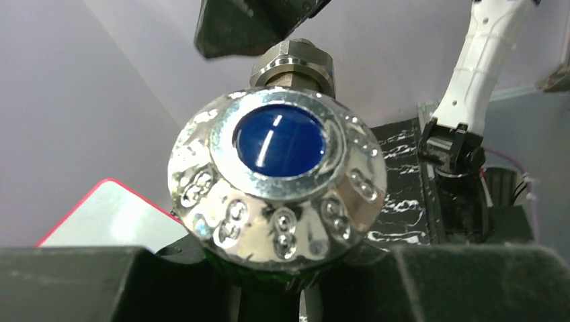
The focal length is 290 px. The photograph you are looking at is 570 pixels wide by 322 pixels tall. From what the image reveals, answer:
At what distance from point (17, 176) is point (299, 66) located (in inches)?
28.66

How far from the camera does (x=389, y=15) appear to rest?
61.4 cm

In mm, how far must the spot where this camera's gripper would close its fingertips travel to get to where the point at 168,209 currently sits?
850

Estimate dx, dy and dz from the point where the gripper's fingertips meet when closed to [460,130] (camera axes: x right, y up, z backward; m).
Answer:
(0.273, 0.068, -0.282)

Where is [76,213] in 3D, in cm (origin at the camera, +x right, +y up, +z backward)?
(-41.5, -10.2, -58.8)

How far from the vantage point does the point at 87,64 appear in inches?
29.43

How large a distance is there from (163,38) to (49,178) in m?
0.445

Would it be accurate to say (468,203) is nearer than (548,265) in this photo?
No

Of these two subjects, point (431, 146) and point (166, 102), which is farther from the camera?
point (166, 102)

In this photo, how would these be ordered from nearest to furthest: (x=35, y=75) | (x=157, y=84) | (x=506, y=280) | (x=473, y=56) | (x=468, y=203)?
(x=506, y=280), (x=473, y=56), (x=468, y=203), (x=35, y=75), (x=157, y=84)

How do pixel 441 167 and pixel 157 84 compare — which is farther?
pixel 157 84

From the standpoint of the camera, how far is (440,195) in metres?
0.521

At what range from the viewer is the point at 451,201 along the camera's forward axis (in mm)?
503

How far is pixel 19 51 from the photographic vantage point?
2.060ft

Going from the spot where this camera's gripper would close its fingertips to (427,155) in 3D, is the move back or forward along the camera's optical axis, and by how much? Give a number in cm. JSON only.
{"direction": "forward", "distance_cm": 32.1}

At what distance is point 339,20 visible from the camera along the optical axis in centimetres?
64.5

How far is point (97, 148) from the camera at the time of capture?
2.446 feet

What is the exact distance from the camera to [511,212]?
1.507ft

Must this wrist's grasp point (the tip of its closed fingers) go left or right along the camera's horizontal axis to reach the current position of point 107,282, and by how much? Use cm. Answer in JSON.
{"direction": "left", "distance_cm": 1.7}

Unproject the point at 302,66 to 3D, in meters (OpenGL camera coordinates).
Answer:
(0.010, 0.042, -0.124)

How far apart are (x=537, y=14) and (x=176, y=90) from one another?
888 millimetres

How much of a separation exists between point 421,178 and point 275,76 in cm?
54.5

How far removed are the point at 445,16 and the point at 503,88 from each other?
0.756 feet

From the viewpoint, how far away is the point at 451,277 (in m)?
0.032

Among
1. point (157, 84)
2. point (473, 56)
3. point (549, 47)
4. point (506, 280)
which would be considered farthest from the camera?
point (157, 84)

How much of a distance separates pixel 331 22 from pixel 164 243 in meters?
0.608

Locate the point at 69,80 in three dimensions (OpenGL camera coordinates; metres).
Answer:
(-0.517, 0.206, -0.706)
